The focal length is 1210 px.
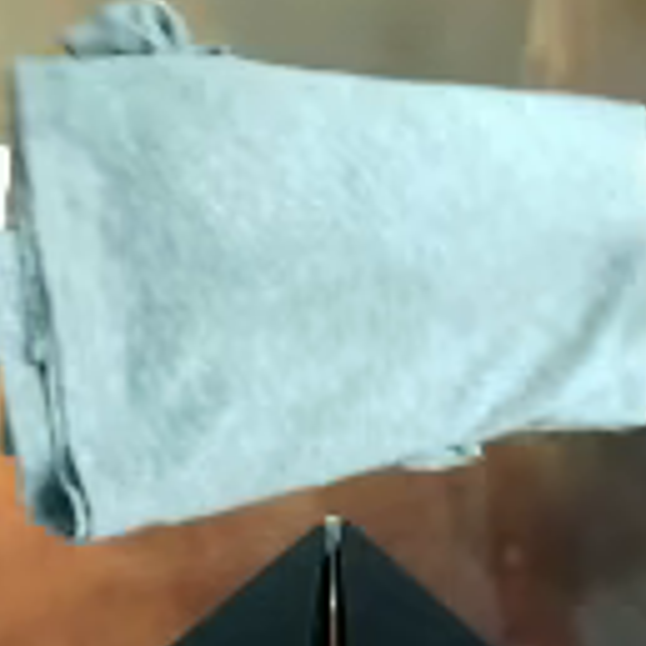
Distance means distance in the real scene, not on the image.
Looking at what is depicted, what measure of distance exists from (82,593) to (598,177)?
1.082ft

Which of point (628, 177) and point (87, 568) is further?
point (628, 177)

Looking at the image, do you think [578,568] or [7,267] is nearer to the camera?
[7,267]

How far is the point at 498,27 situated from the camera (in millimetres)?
580

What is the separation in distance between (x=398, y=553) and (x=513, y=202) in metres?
0.17

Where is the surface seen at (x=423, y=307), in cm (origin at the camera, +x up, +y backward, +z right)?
(0.7, -54.3, 4.5)

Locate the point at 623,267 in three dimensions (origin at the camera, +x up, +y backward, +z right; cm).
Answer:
(2.8, -61.4, 15.3)

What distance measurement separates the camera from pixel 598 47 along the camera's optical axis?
0.62 metres

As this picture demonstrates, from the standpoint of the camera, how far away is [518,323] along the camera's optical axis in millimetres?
574

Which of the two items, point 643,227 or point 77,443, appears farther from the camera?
point 643,227

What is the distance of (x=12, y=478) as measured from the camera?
0.44m

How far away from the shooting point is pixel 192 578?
0.48m

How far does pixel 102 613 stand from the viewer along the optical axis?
0.46 meters

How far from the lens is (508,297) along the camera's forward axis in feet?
1.87

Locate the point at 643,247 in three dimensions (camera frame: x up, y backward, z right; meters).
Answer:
(0.039, -0.623, 0.165)

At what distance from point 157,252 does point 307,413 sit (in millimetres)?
94

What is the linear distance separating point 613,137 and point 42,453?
34.0cm

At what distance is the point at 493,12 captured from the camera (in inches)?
22.80

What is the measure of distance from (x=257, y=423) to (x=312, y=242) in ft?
0.27

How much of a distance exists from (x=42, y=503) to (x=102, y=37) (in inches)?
6.94

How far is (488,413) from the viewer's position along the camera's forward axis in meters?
0.56
